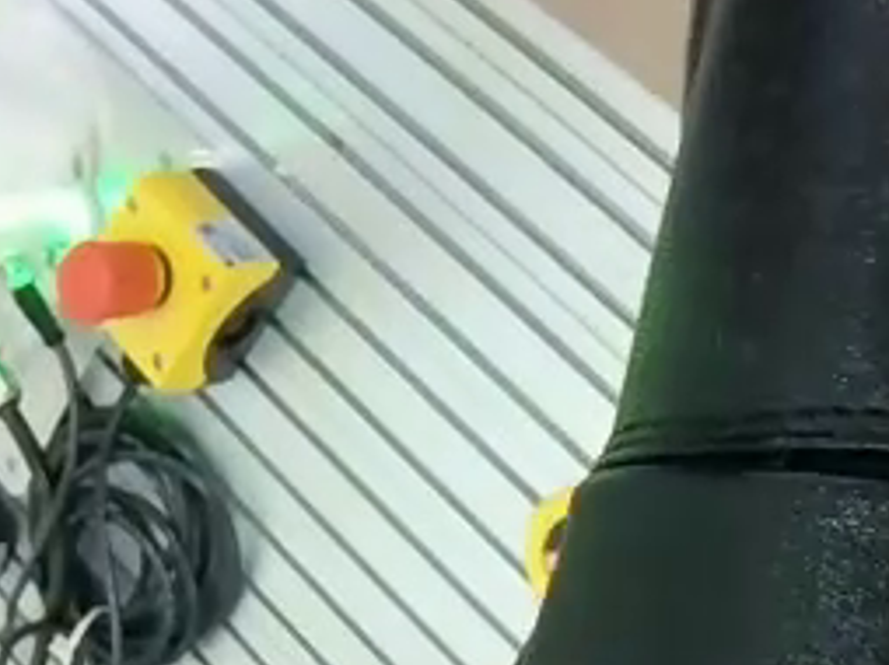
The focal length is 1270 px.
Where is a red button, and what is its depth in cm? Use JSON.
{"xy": [106, 278], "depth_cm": 53.2}
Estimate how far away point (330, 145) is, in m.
0.576
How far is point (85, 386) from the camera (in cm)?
66.4
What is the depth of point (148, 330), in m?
0.571
